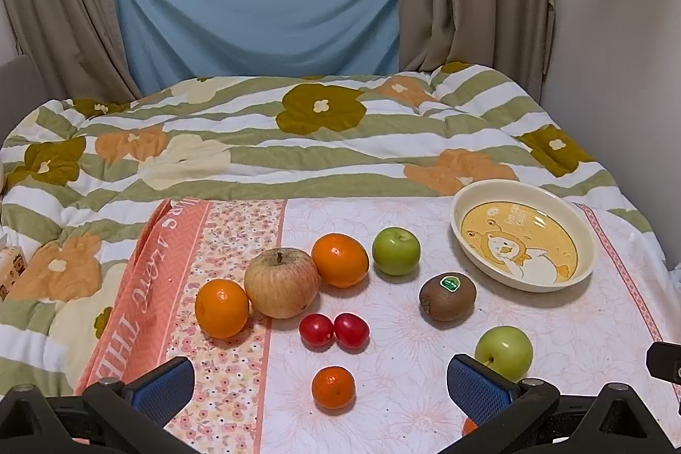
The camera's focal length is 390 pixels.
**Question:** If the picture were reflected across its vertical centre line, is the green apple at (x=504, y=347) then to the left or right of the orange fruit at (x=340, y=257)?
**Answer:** left

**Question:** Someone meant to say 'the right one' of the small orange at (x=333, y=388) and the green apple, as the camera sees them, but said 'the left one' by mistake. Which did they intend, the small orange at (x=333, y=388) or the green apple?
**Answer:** the green apple

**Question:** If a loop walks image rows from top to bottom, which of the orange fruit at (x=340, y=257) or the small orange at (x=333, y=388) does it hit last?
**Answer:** the small orange

